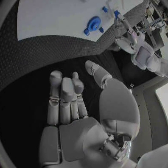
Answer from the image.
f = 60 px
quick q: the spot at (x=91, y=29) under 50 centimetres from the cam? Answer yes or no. Yes
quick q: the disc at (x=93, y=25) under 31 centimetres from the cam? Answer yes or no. Yes
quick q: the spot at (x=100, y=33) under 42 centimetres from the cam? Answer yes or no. Yes
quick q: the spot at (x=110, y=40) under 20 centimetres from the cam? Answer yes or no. No
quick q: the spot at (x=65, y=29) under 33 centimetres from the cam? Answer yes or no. Yes
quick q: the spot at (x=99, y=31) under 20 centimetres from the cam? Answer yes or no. No
